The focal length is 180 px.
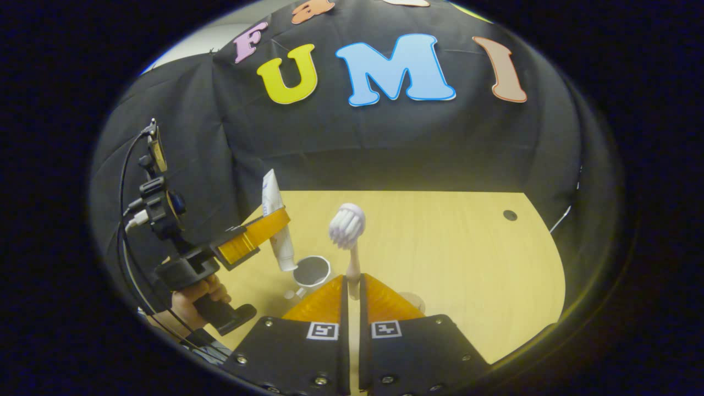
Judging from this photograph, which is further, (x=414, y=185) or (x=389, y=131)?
(x=414, y=185)

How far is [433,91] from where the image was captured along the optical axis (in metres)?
0.399

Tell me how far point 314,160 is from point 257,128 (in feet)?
1.301

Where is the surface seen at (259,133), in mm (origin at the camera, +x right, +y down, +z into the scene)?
(-498, -418, 772)

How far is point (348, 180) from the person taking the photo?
0.782 m

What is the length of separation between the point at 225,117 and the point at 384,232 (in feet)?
3.636

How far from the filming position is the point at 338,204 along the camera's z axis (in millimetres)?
646

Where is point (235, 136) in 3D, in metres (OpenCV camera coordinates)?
(-0.693, -0.445, 0.793)

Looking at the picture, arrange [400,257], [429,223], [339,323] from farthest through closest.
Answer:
1. [429,223]
2. [400,257]
3. [339,323]

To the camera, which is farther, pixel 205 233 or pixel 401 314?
pixel 205 233

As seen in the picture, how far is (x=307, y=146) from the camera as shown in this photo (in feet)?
2.468

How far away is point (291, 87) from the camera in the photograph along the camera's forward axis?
0.593 metres

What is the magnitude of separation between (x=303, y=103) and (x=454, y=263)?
0.843m

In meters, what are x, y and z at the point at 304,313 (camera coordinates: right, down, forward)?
(-0.029, 0.075, 0.083)

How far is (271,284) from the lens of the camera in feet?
1.222

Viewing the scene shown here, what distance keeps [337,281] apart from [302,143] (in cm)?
76.2

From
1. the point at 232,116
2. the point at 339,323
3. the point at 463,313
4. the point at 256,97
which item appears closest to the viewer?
the point at 339,323

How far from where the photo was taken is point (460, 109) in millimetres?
395

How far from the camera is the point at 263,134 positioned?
772 mm

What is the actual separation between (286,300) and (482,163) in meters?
0.740

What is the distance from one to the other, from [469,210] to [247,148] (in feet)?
3.637

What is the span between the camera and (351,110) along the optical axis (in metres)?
0.582

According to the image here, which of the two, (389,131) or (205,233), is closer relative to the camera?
(389,131)
